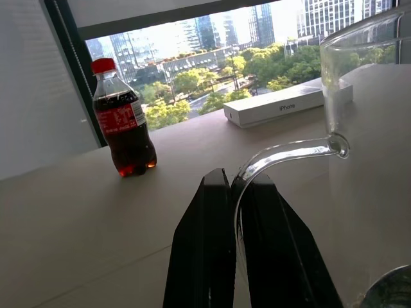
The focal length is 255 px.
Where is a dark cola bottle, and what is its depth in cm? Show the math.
Location: (123, 123)
Opposite edges: (99, 58), (142, 173)
Apparent span = √((142 − 99)² + (173 − 58)²) = 123 px
Physical span ≈ 15.6 cm
Distance from the camera = focal length × physical span ÷ apparent span = 255 × 15.6 ÷ 123 = 32.3 cm
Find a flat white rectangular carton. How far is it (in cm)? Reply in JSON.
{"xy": [278, 106], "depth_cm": 43.7}
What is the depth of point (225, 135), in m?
0.416
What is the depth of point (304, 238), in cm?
6.4
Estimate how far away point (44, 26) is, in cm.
60.9
